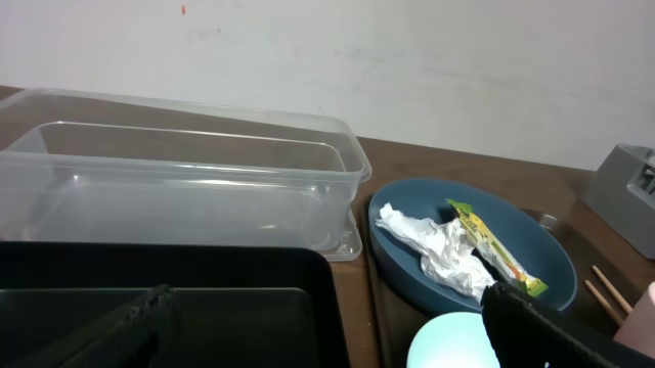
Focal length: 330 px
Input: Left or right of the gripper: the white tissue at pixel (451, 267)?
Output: right
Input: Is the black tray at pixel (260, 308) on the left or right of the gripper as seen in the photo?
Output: left
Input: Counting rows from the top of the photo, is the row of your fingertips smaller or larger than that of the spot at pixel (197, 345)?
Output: Smaller
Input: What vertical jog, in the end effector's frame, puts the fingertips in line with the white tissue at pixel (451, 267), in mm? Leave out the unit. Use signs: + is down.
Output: 138
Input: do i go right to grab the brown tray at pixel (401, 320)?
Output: Yes
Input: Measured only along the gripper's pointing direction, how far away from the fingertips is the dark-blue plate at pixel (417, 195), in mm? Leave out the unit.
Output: 289
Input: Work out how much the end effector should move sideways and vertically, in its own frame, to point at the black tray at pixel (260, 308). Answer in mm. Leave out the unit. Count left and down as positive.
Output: (57, 140)
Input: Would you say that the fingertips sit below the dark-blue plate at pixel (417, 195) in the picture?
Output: Yes
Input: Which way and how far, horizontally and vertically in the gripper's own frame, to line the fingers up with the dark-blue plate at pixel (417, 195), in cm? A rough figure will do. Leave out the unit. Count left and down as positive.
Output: (-11, 12)
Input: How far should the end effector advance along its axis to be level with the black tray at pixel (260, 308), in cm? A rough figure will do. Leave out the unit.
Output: 13
